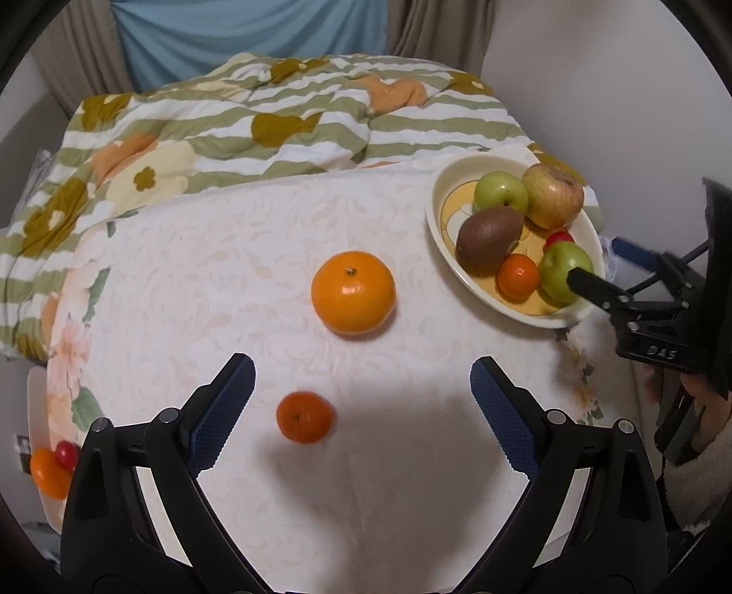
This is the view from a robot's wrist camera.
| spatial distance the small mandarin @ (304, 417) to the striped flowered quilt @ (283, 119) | 0.645 m |
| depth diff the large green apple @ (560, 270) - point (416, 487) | 0.038 m |
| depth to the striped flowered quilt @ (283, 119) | 0.574 m |
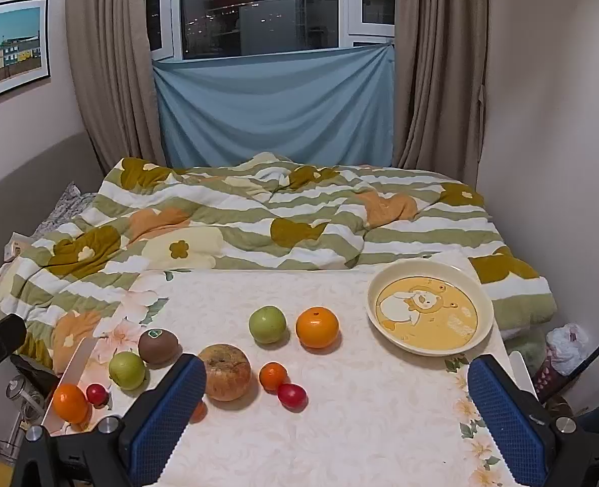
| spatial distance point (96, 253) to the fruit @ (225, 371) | 0.964 m |
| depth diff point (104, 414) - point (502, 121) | -0.724 m |
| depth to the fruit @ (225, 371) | 0.326 m |
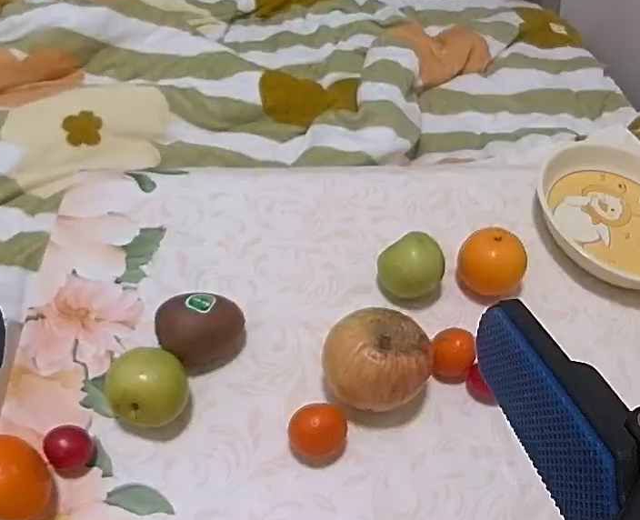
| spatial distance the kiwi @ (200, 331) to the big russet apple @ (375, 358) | 0.120 m |
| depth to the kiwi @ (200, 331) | 0.377 m |
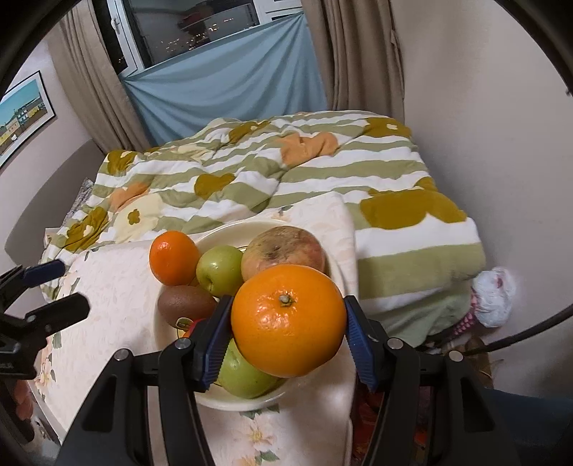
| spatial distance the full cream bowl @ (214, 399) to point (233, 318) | 0.105 m |
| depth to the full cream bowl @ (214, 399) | 0.138 m |
